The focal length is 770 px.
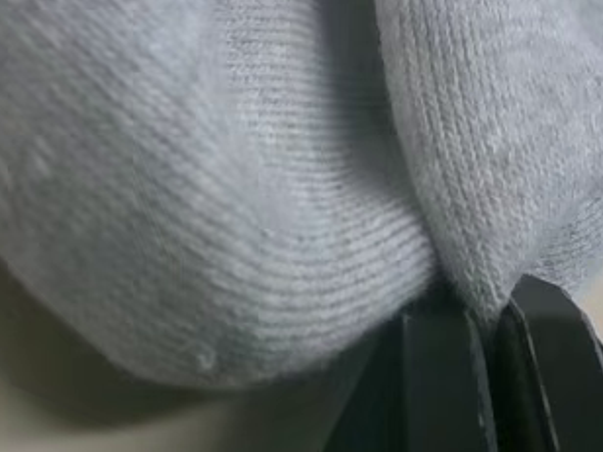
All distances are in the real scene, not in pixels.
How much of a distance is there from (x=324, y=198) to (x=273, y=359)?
15 mm

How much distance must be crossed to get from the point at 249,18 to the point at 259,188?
0.067 ft

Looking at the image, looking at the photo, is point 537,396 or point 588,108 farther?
point 588,108

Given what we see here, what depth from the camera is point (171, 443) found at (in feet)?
0.251

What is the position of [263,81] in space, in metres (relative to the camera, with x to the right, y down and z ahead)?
(-0.003, -0.013, 0.072)

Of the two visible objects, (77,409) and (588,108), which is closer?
(77,409)

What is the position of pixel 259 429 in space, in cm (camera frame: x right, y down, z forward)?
(-0.4, 2.2, 8.3)

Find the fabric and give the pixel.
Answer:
[463,249]

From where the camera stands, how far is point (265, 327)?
6.3 centimetres

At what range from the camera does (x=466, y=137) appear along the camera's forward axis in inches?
2.95

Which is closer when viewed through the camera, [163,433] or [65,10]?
[65,10]

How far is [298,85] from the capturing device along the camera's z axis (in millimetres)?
75

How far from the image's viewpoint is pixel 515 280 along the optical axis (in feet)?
0.258

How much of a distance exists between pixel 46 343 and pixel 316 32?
38 millimetres

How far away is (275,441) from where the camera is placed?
3.30 inches

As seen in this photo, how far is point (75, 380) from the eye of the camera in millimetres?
68

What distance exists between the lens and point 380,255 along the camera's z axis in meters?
0.072
